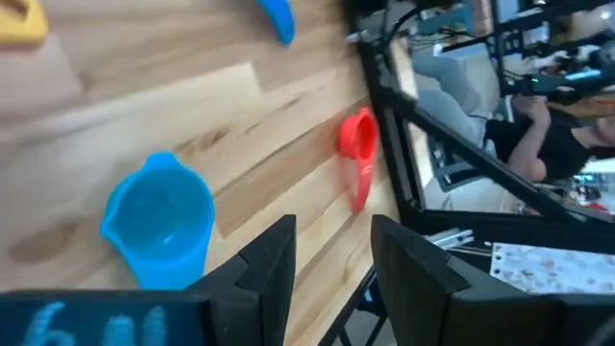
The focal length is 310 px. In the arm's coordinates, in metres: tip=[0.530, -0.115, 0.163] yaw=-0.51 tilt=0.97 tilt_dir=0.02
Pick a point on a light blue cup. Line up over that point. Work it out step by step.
Light blue cup: at (160, 226)
Spot straight below the gripper: (144, 216)
Error right in the picture ≈ 0.013 m
Error up in the picture ≈ -0.007 m
Picture right, in the arm's axes = (cos(yaw), sin(yaw)) = (cos(-0.51), sin(-0.51)) = (0.873, -0.488)
Picture up, in the arm's axes = (-sin(yaw), cos(yaw)) = (0.488, 0.873)
Move = error right × picture right + error up × picture up = 0.013 × (0.873, -0.488) + (-0.007) × (0.488, 0.873) = (0.008, -0.012) m
Goal = tip + move = (0.530, -0.115) + (0.008, -0.012) = (0.538, -0.127) m
Distance to move = √(0.008² + (-0.012)²) = 0.014 m
Lined up before moving (within 0.02 m)? 0.014 < 0.02, so yes
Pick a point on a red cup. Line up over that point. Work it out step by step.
Red cup: at (357, 147)
Spot straight below the gripper: (144, 216)
Error right in the picture ≈ 0.256 m
Error up in the picture ≈ 0.078 m
Picture right, in the arm's axes = (cos(yaw), sin(yaw)) = (cos(-0.51), sin(-0.51)) = (0.873, -0.488)
Picture up, in the arm's axes = (-sin(yaw), cos(yaw)) = (0.488, 0.873)
Move = error right × picture right + error up × picture up = 0.256 × (0.873, -0.488) + 0.078 × (0.488, 0.873) = (0.262, -0.057) m
Goal = tip + move = (0.530, -0.115) + (0.262, -0.057) = (0.792, -0.172) m
Distance to move = √(0.262² + (-0.057)²) = 0.268 m
Lined up before moving (within 0.02 m)? 0.268 ≥ 0.02, so no
